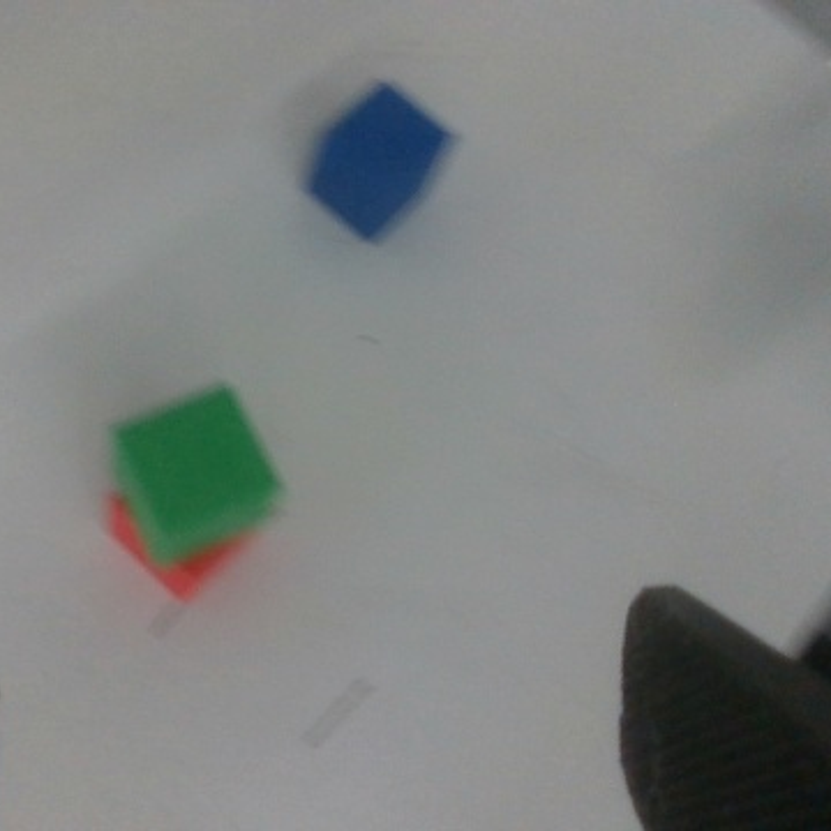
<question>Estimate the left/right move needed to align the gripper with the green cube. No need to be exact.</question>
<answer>left by 35 mm</answer>
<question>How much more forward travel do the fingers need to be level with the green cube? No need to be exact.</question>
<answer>260 mm</answer>
